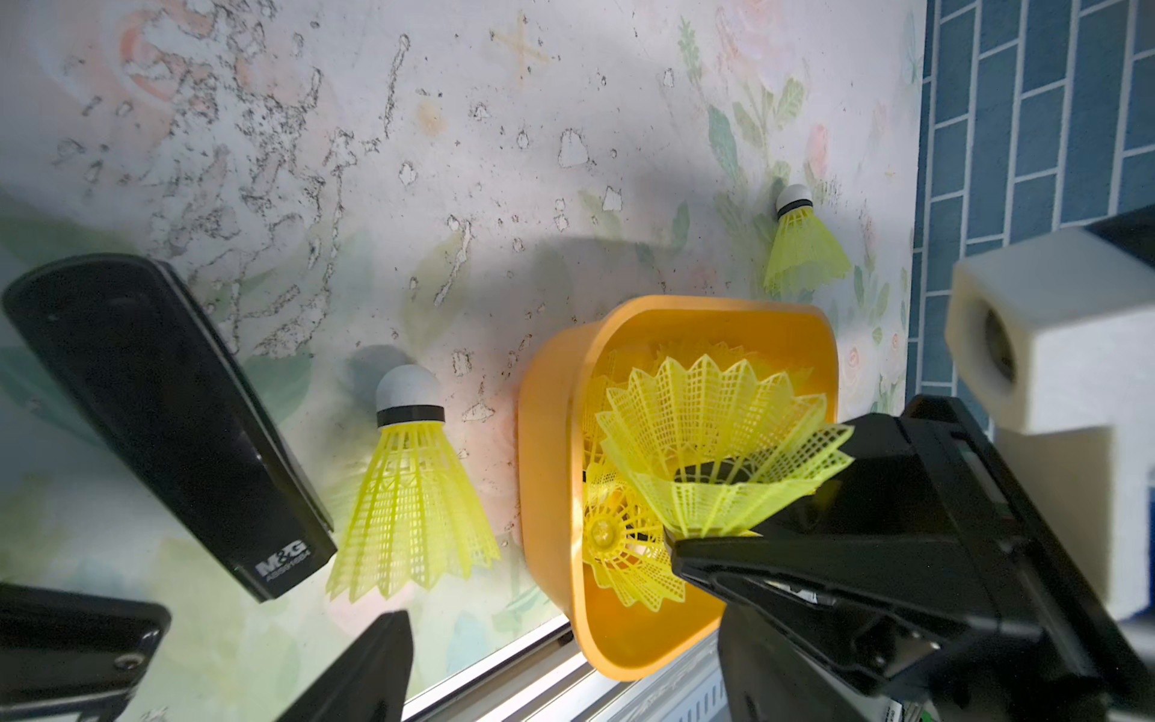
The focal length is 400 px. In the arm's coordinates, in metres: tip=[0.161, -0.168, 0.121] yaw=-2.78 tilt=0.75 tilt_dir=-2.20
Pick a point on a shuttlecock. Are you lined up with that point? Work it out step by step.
Shuttlecock: pixel (412, 494)
Going straight down, the gripper lands at: (441, 510)
Offset right in the picture ≈ -0.009 m
Offset up in the picture ≈ 0.007 m
Picture right, in the arm's axes = (cos(yaw), sin(yaw)) = (cos(-2.78), sin(-2.78)) = (-0.935, -0.354)
Picture up, in the arm's axes = (-sin(yaw), cos(yaw)) = (0.354, -0.935)
Move = offset right × picture right + offset up × picture up = -0.009 × (-0.935, -0.354) + 0.007 × (0.354, -0.935) = (0.011, -0.003) m
Target = tip + move = (0.161, -0.168) + (0.011, -0.003) = (0.172, -0.171) m
Distance to move = √(0.011² + (-0.003)²) = 0.011 m
Lined up (within 0.02 m)? 0.011 < 0.02, so yes
